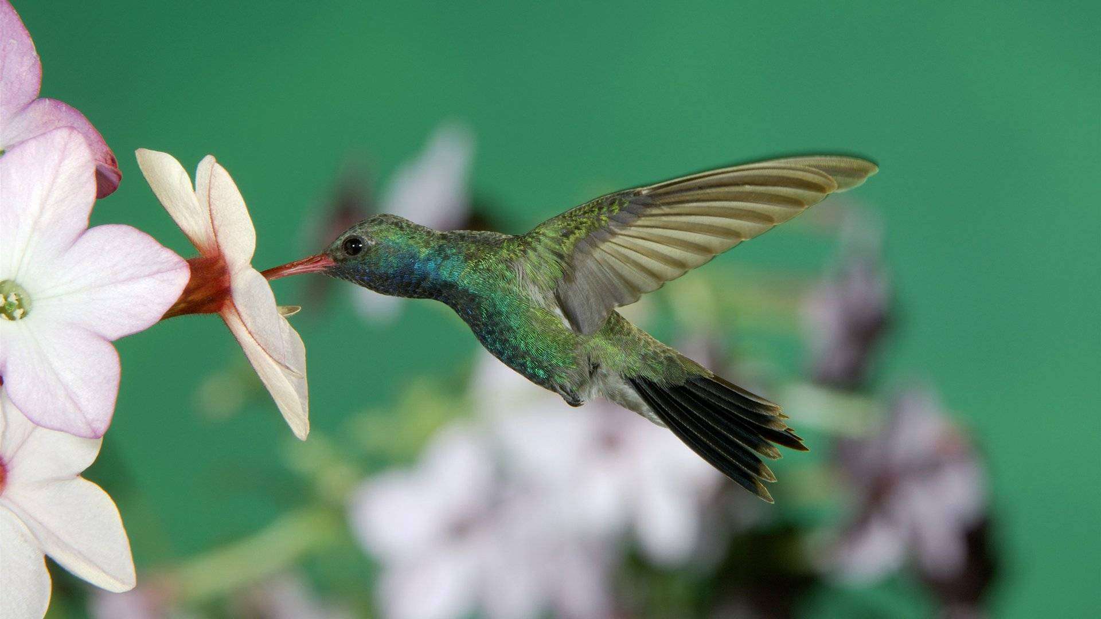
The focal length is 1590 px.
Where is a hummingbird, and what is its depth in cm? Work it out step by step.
Location: (594, 279)
Edges: (269, 270), (872, 173)
Apparent span = sqrt((872 - 269)^2 + (270 - 173)^2) = 611 px
True span ≈ 9.4 cm
Depth = focal length * true span / apparent span = 1590 * 9.4 / 611 = 24.5 cm
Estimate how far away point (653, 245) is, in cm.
25.8
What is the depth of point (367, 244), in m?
0.224
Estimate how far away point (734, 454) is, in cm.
23.0
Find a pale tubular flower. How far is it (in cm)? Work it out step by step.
Location: (231, 277)
Edges: (165, 153), (308, 431)
Apparent span = sqrt((308 - 165)^2 + (431 - 153)^2) = 313 px
True span ≈ 4.2 cm
Depth = focal length * true span / apparent span = 1590 * 4.2 / 313 = 21.3 cm
